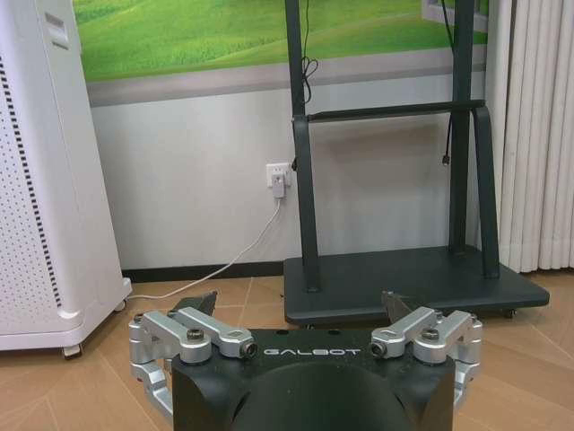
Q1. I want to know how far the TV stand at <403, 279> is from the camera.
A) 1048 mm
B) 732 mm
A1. A) 1048 mm

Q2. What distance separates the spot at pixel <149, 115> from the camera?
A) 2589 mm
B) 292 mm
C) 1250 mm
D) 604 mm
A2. C) 1250 mm

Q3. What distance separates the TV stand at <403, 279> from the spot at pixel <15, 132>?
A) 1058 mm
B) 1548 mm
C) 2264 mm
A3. A) 1058 mm

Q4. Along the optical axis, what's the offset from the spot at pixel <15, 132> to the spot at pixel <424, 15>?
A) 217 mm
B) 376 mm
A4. B) 376 mm

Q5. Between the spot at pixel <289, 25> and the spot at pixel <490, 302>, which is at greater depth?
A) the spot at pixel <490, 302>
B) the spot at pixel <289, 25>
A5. B) the spot at pixel <289, 25>

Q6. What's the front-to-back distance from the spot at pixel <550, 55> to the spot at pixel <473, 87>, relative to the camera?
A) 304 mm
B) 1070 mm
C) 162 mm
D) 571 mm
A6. C) 162 mm

